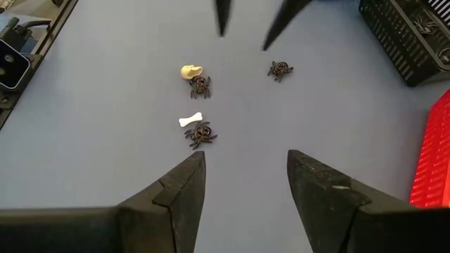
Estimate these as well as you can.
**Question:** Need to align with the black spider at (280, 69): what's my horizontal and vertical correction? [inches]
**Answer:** Right by 2.2 inches / up by 0.9 inches.

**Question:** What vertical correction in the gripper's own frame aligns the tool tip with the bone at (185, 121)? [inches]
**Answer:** Down by 1.1 inches.

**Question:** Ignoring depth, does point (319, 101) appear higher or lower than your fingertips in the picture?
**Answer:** Higher.

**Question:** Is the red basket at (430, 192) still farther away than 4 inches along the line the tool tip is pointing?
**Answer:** No.

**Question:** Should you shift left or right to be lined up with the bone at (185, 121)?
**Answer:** Left.

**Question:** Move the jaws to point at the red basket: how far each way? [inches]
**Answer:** Right by 5.9 inches / down by 2.2 inches.

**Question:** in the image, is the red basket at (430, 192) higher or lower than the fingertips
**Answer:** Lower.

